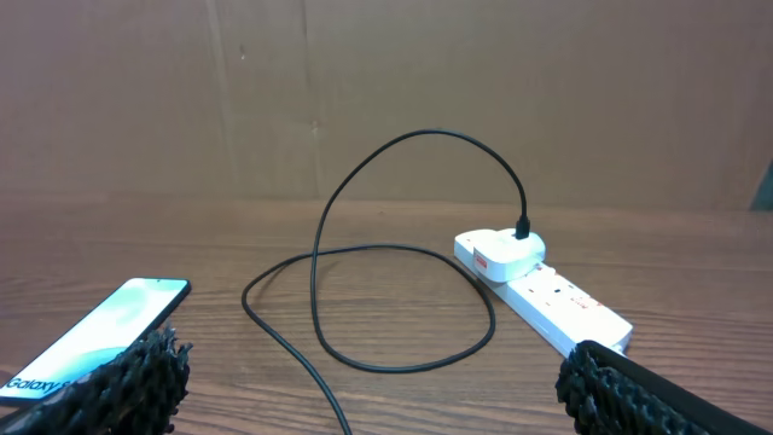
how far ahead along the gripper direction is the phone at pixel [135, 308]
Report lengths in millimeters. 241 millimeters
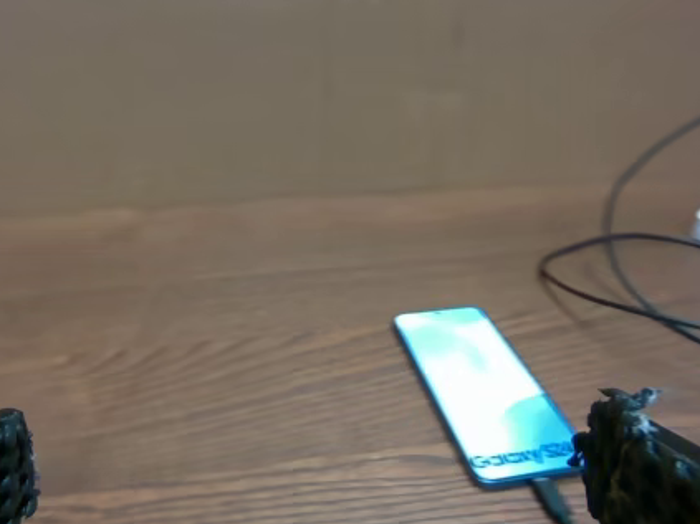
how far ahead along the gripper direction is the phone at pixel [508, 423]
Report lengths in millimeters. 183 millimeters
